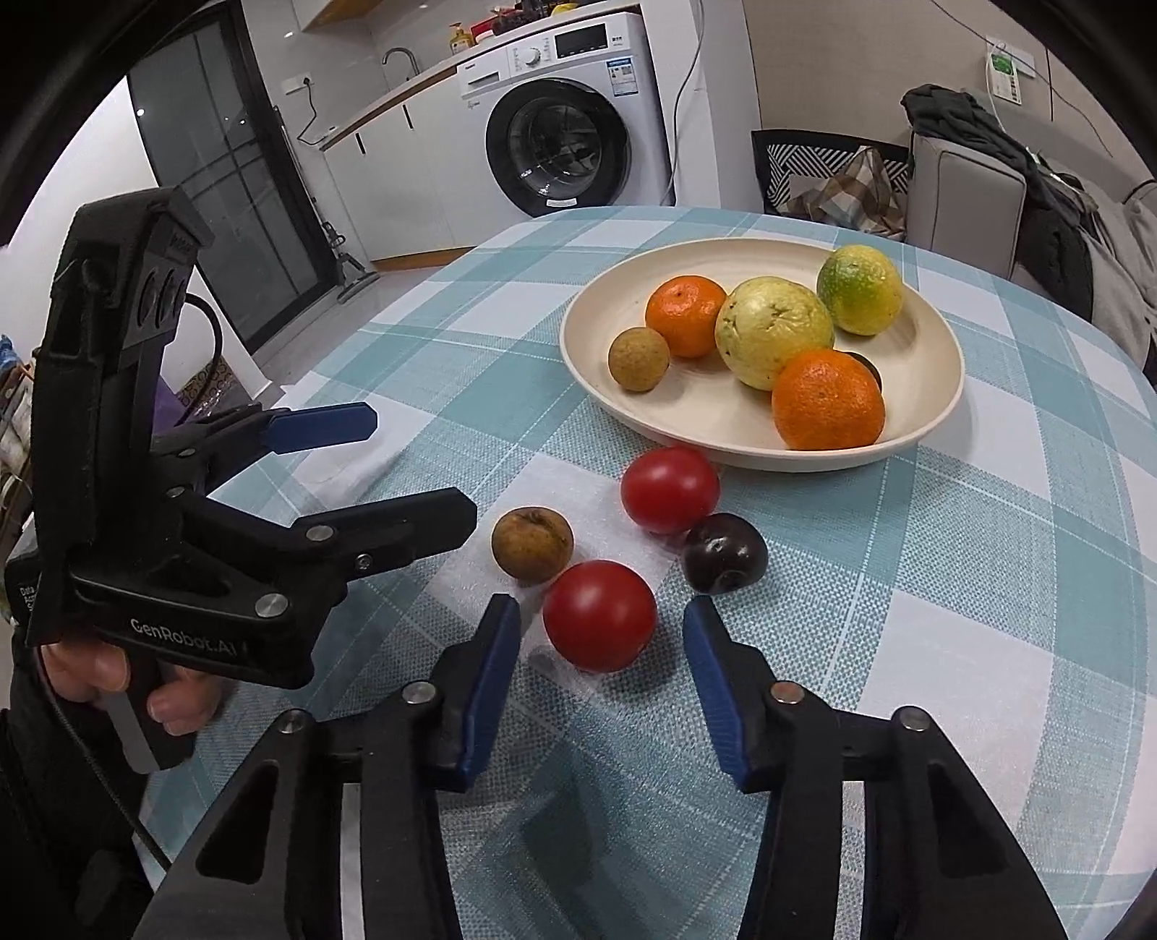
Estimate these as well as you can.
the dark plum measured width = 1 inch
direct distance the dark plum at [725, 553]–the cream plate at [933, 361] = 6 inches
depth of the brown fruit = 5 inches
